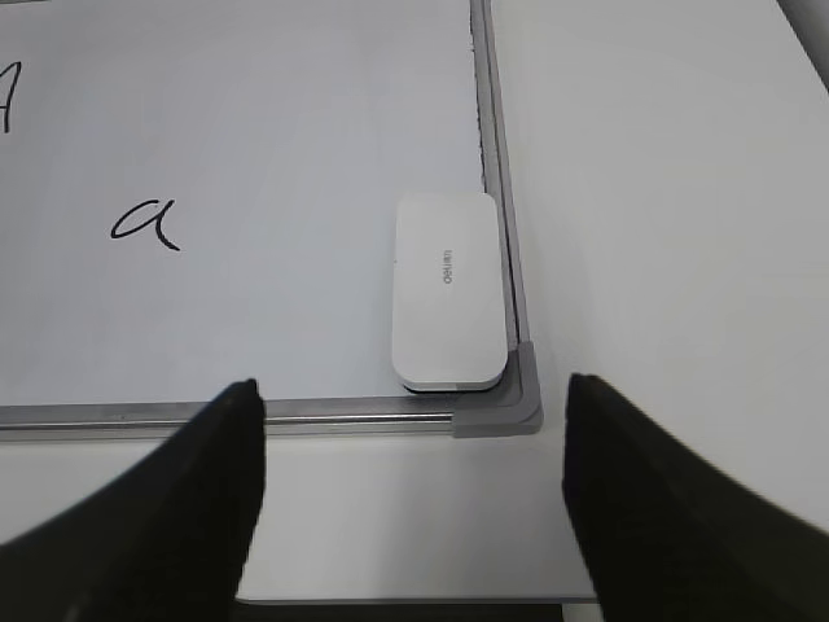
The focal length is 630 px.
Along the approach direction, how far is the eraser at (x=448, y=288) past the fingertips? 22.1 centimeters
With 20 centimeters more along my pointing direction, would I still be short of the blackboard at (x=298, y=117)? yes
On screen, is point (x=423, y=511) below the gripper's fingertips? yes
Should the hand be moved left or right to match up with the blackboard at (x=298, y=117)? left
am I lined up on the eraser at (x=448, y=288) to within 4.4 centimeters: no
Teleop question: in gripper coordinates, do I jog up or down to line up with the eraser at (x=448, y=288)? down
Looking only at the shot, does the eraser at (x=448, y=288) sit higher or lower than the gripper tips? higher
